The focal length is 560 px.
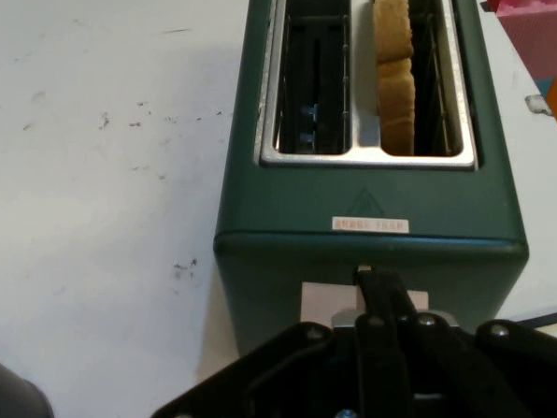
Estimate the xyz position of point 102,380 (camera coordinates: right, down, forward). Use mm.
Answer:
(-111, 108, 360)

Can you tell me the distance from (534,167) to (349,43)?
0.711 feet

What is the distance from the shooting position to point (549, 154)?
0.444m

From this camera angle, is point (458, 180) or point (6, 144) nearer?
point (458, 180)

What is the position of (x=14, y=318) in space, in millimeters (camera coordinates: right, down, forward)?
(-179, 74, 387)

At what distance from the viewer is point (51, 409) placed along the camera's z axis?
35.1 cm

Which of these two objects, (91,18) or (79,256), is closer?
(79,256)

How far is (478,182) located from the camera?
23.6 cm

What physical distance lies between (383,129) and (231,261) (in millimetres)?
95

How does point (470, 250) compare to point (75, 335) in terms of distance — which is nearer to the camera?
point (470, 250)

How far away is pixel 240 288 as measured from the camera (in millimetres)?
256

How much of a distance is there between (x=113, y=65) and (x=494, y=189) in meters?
0.400

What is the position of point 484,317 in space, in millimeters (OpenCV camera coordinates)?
(94, 50, 261)

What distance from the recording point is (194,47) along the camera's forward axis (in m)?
0.537

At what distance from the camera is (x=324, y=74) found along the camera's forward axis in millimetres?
376

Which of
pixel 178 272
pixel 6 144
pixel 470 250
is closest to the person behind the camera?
pixel 470 250

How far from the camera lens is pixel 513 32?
3.097 ft

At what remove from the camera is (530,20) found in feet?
3.043

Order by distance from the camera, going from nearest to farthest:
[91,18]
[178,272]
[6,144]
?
[178,272] → [6,144] → [91,18]

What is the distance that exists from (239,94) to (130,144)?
0.219 metres

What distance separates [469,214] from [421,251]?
0.082ft

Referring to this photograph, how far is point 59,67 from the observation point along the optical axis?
1.736 feet

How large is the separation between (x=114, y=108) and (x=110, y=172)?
0.238 ft
